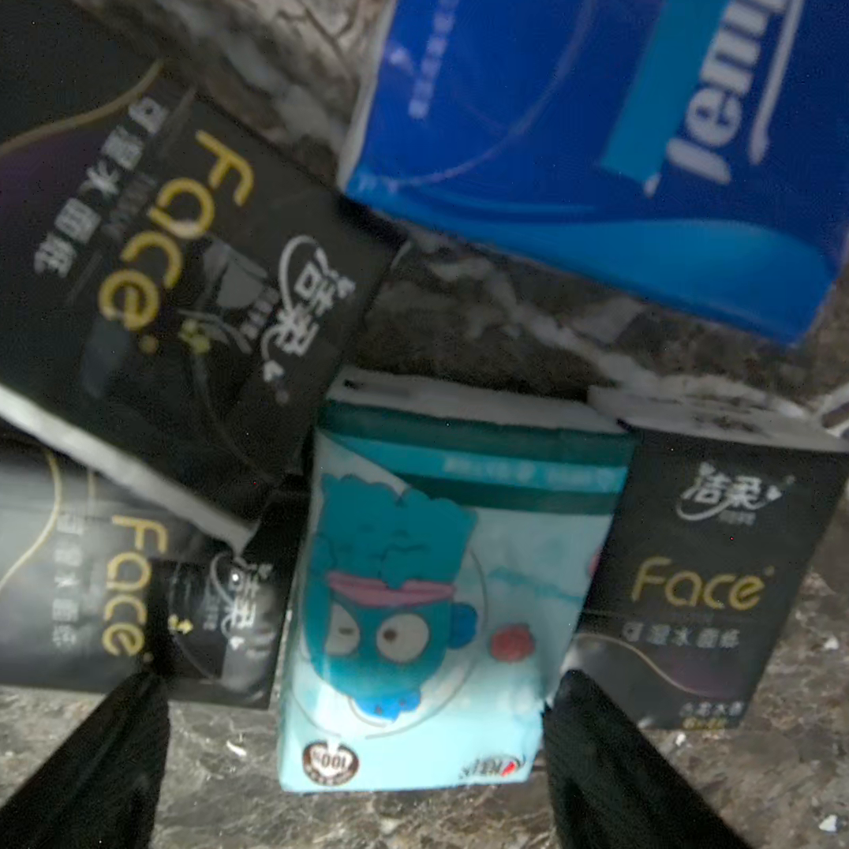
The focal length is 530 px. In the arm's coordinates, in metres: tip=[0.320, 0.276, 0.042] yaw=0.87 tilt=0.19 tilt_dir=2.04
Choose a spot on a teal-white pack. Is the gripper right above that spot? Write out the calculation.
Teal-white pack: pixel (417, 598)
Going straight down, the gripper lands at: (351, 689)
Gap right in the picture ≈ 0.011 m
Gap up in the picture ≈ 0.018 m
Picture right, in the arm's axes = (cos(yaw), sin(yaw)) = (cos(0.87), sin(0.87)) = (0.645, 0.764)
Picture up, in the arm's axes = (-sin(yaw), cos(yaw)) = (-0.764, 0.645)
Move = gap right * picture right + gap up * picture up = 0.011 * (0.645, 0.764) + 0.018 * (-0.764, 0.645) = (-0.007, 0.020) m
Goal = tip + move = (0.320, 0.276) + (-0.007, 0.020) = (0.313, 0.296) m
Distance to move = sqrt((-0.007)^2 + 0.020^2) = 0.021 m
Lined up (within 0.02 m)? 0.021 >= 0.02, so no
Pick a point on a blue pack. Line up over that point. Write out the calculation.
Blue pack: pixel (666, 109)
Going straight down, the gripper lands at: (351, 689)
Gap right in the picture ≈ 0.040 m
Gap up in the picture ≈ 0.087 m
Picture right, in the arm's axes = (cos(yaw), sin(yaw)) = (cos(0.87), sin(0.87)) = (0.645, 0.764)
Picture up, in the arm's axes = (-sin(yaw), cos(yaw)) = (-0.764, 0.645)
Move = gap right * picture right + gap up * picture up = 0.040 * (0.645, 0.764) + 0.087 * (-0.764, 0.645) = (-0.041, 0.087) m
Goal = tip + move = (0.320, 0.276) + (-0.041, 0.087) = (0.279, 0.363) m
Distance to move = sqrt((-0.041)^2 + 0.087^2) = 0.096 m
Lined up before the move (within 0.02 m)? 0.096 >= 0.02, so no
